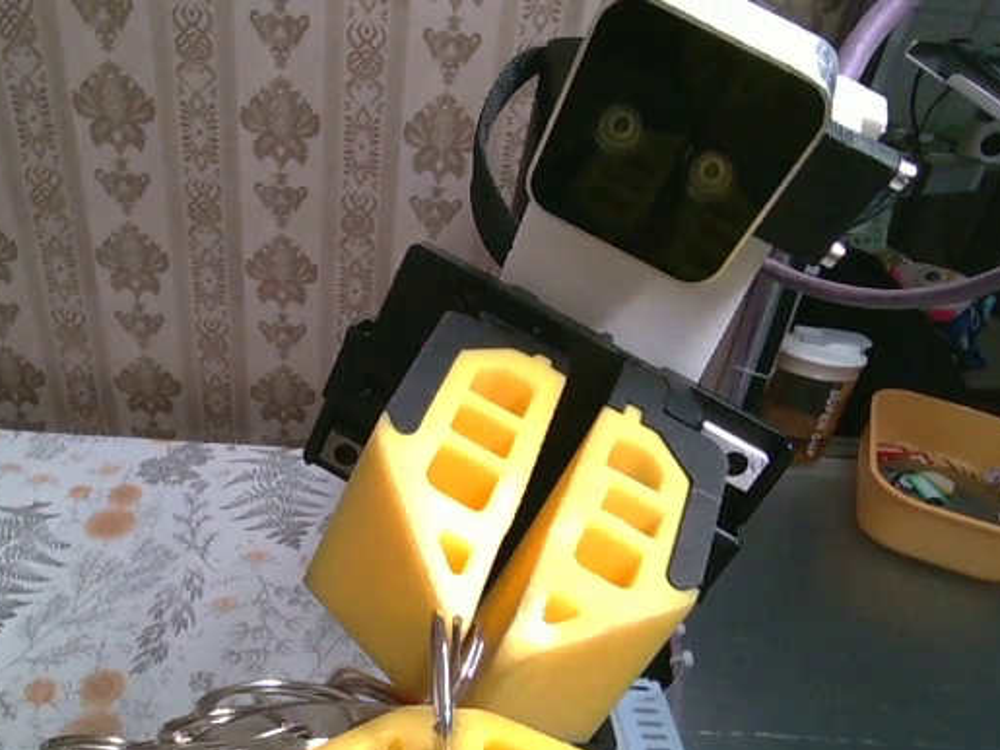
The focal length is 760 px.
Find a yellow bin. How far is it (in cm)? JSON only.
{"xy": [967, 545], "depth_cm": 65.9}
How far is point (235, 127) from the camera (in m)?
0.651
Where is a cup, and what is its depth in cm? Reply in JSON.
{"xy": [820, 360], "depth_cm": 76.0}
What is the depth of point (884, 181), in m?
0.129
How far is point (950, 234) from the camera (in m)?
1.197
